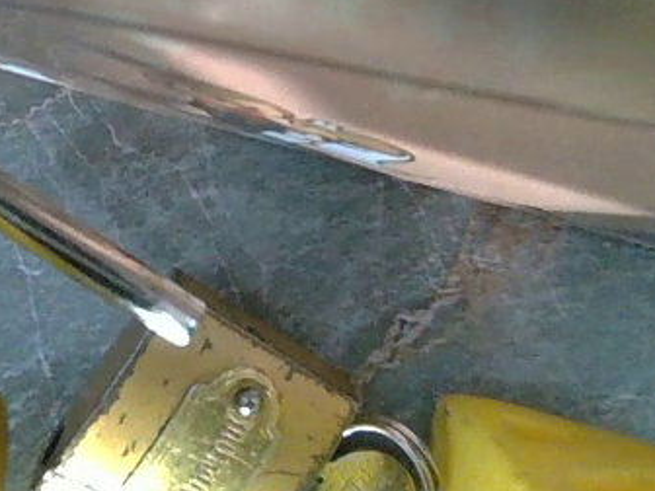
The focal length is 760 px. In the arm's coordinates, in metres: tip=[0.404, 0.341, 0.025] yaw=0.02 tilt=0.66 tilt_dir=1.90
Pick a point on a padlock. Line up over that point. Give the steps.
Padlock: at (188, 451)
Going straight down, the gripper lands at: (223, 430)
Error right in the image ≈ -0.002 m
Error up in the image ≈ 0.000 m
Image right, in the arm's axes = (cos(yaw), sin(yaw)) = (cos(0.02), sin(0.02)) = (1.000, 0.020)
Image up, in the arm's axes = (-sin(yaw), cos(yaw)) = (-0.020, 1.000)
Move = error right × image right + error up × image up = -0.002 × (1.000, 0.020) + 0.000 × (-0.020, 1.000) = (-0.002, 0.000) m
Target = tip + move = (0.404, 0.341) + (-0.002, 0.000) = (0.402, 0.341) m
Distance to move = √((-0.002)² + 0.000²) = 0.002 m
Already lined up (within 0.02 m)? 0.002 < 0.02, so yes
